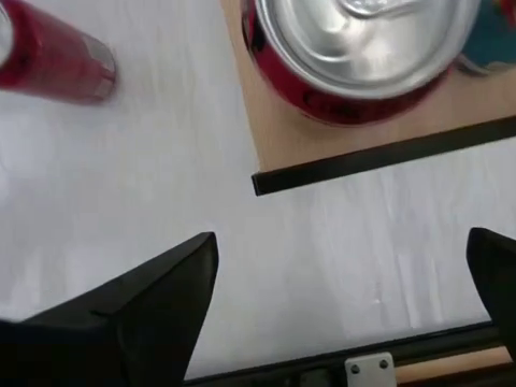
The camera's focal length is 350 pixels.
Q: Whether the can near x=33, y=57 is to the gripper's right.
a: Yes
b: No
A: b
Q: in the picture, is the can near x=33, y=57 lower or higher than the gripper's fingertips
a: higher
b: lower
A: a
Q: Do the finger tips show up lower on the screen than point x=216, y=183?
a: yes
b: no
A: a
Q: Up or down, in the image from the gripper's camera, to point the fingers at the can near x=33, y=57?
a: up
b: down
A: a
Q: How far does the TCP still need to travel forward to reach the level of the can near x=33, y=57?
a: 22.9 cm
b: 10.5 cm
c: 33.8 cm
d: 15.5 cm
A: d
